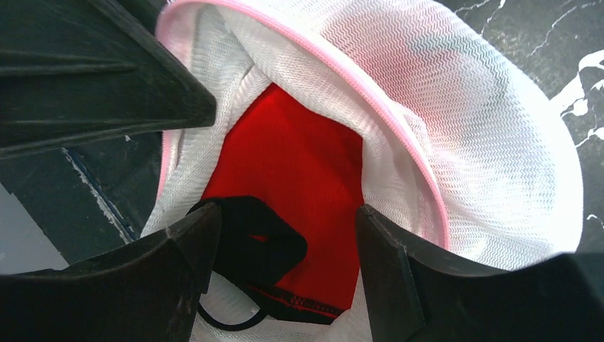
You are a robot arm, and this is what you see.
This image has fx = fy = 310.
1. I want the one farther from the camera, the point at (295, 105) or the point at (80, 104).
point at (295, 105)
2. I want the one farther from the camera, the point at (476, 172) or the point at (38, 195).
point at (38, 195)
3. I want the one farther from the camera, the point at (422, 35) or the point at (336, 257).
point at (336, 257)
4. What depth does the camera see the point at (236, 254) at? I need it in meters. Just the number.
0.153
